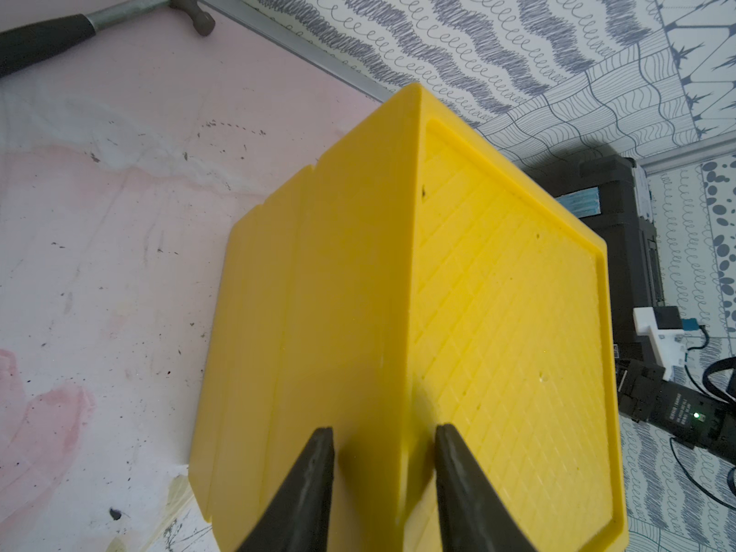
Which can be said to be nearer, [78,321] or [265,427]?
[265,427]

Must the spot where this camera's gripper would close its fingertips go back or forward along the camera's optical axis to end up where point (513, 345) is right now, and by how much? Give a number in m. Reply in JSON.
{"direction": "forward", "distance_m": 0.029}

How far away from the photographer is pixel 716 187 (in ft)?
1.781

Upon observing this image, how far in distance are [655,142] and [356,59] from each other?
0.536 m

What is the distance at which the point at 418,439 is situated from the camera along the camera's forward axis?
84 millimetres

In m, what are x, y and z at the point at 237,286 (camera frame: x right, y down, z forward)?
(-0.092, 0.007, 0.225)

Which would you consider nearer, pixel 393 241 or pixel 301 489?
pixel 301 489

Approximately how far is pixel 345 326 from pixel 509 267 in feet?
0.248

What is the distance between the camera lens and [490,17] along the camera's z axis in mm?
309

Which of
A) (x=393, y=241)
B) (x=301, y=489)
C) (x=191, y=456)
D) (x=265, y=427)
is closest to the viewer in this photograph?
(x=301, y=489)

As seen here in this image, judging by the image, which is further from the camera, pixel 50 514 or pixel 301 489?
pixel 50 514

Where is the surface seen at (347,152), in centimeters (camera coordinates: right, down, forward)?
(-0.9, -4.9, 13.0)

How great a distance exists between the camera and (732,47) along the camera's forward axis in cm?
32.7

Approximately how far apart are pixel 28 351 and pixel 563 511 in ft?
1.008

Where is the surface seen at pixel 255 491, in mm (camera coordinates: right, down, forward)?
(-48, 86, 137)

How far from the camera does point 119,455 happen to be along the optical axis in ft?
0.721

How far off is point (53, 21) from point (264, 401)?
0.917ft

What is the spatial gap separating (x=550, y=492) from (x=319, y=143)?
0.338m

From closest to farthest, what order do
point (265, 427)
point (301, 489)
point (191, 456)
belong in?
point (301, 489)
point (265, 427)
point (191, 456)

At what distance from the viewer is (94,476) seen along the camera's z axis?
0.212 metres

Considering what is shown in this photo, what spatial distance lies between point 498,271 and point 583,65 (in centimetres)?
39.3

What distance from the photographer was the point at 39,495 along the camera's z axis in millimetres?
198

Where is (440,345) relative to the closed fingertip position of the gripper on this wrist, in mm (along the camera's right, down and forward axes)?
(18, -28, 1)

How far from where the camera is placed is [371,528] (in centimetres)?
7.9

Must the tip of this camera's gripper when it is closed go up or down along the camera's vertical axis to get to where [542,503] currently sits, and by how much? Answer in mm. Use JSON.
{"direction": "down", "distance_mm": 40}

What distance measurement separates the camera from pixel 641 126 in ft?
1.533

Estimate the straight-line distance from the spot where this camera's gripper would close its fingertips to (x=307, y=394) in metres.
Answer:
0.035
